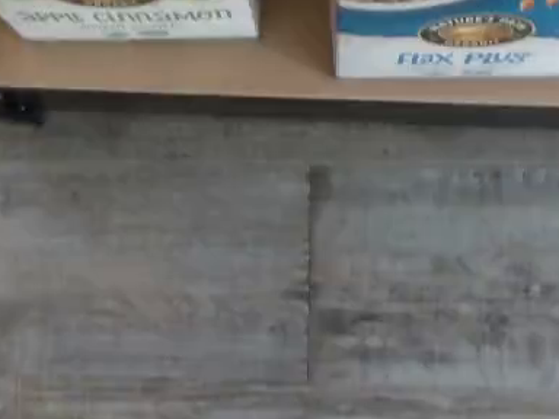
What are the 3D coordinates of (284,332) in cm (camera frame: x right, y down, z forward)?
(0.3, 7.5, 53.8)

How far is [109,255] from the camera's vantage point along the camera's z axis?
0.551 meters

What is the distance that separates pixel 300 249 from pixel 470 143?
0.408 ft

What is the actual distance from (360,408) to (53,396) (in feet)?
0.616

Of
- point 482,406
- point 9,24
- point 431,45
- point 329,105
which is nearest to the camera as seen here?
point 431,45

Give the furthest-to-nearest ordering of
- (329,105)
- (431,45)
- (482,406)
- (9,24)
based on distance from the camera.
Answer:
1. (482,406)
2. (329,105)
3. (9,24)
4. (431,45)

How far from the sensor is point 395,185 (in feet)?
1.772

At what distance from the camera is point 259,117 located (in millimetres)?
544

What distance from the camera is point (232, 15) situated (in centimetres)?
42.5

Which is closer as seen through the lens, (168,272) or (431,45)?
(431,45)

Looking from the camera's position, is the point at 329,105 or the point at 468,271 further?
the point at 468,271

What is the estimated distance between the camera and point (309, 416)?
1.751ft

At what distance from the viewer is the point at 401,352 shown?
1.746 ft

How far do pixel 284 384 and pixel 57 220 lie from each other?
0.174 m

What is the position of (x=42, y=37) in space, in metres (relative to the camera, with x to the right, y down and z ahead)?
(-0.124, -0.090, 0.462)

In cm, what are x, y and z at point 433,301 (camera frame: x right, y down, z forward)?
(9.3, 5.6, 53.3)

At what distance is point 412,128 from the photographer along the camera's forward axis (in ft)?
1.776

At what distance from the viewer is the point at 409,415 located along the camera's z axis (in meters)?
0.529

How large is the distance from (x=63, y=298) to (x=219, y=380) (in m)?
0.109

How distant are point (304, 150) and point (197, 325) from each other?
127mm

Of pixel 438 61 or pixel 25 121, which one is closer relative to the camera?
pixel 438 61

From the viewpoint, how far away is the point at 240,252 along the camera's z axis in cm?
54.4

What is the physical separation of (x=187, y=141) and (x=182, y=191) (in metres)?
0.031
